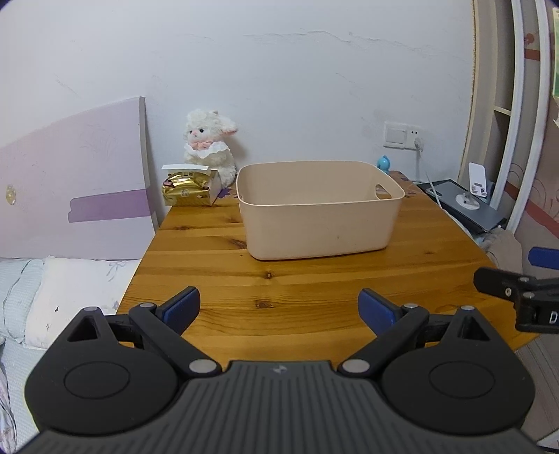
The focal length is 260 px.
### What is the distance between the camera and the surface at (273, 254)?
44.3 cm

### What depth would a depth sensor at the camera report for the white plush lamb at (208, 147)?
68.2 cm

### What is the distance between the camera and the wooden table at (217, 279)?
42.7 cm

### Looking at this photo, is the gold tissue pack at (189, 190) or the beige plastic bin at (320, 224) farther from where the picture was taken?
the gold tissue pack

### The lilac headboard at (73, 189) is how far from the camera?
71.1 cm

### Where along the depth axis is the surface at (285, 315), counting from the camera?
36.3 cm

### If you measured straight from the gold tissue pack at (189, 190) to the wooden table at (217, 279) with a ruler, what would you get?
29.9 cm

